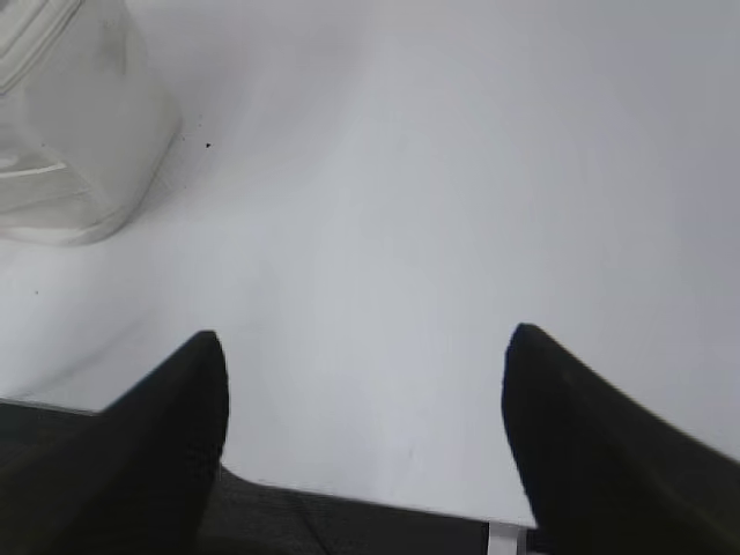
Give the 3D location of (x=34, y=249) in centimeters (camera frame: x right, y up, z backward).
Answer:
(-23.2, 0.5, -39.2)

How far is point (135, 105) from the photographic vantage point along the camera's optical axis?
35.7 centimetres

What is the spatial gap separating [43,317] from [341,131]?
9.39 inches

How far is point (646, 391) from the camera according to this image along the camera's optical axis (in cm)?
33.3

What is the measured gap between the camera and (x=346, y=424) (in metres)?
0.331

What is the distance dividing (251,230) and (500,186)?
17.6cm

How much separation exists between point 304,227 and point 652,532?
34.0 centimetres

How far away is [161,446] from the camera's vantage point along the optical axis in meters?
0.087

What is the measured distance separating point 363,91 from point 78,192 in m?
0.217

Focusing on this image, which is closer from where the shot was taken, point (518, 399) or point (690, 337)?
point (518, 399)

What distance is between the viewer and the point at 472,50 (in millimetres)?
457

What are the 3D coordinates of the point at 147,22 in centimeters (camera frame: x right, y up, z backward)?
(-19.1, 19.9, -48.6)

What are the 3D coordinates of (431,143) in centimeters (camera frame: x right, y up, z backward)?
(4.4, 8.3, -41.8)

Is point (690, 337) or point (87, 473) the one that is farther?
point (690, 337)

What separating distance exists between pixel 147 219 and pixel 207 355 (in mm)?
321

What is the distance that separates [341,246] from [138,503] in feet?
1.010

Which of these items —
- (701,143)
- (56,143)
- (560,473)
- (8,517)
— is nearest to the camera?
(8,517)

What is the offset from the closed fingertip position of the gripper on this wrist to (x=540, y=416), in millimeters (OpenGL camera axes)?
(31, -3, 21)

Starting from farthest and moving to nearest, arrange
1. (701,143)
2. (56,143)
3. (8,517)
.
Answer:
(701,143) > (56,143) > (8,517)

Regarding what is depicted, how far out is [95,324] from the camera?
1.198ft

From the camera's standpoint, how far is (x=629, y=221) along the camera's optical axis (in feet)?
1.258

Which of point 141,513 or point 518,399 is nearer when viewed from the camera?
point 141,513

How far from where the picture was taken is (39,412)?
341mm

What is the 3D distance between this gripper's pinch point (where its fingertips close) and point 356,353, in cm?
23.1

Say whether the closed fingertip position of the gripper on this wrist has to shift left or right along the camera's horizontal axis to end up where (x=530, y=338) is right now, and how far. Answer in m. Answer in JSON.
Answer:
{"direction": "right", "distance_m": 0.032}

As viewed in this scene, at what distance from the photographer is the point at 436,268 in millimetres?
373

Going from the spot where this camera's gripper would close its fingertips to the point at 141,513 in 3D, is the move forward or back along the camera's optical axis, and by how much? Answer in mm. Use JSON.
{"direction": "back", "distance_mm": 42}
